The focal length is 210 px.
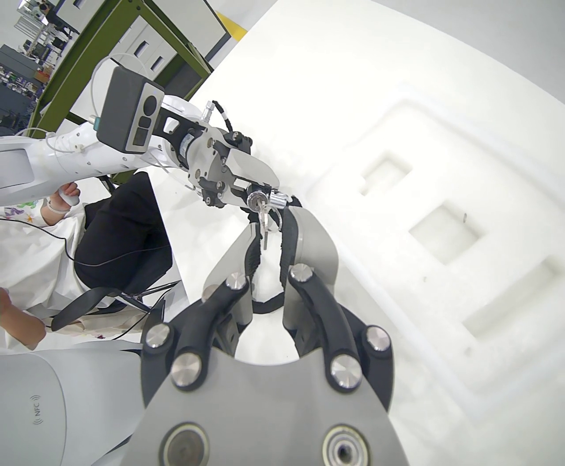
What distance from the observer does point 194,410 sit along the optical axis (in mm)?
52

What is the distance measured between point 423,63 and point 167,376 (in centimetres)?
42.2

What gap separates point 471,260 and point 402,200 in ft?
0.291

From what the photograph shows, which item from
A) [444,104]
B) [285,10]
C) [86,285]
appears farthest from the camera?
[86,285]

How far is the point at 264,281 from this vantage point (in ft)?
1.111

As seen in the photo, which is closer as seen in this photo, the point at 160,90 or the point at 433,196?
the point at 160,90

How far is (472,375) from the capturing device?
17.3 centimetres

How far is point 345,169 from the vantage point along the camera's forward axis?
0.269 meters

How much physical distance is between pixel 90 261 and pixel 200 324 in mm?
729

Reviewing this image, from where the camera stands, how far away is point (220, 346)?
0.073m

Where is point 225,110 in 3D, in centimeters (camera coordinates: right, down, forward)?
(-10.8, -25.8, 46.5)

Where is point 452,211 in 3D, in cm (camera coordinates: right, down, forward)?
(18.7, -1.5, 20.9)

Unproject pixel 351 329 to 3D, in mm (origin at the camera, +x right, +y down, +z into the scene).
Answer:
(28, 37, 73)

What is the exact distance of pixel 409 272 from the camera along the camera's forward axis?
21.6cm

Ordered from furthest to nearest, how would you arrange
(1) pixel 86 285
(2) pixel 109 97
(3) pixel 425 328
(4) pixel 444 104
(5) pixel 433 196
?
(1) pixel 86 285
(4) pixel 444 104
(5) pixel 433 196
(3) pixel 425 328
(2) pixel 109 97

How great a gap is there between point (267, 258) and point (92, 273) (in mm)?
594

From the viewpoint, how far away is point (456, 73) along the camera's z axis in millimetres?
249

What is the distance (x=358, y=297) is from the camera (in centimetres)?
26.8

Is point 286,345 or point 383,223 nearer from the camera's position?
point 383,223

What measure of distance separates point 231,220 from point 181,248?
0.473ft

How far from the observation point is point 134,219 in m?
0.569

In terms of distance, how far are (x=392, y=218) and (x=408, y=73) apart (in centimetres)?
22.1

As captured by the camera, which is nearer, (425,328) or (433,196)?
(425,328)
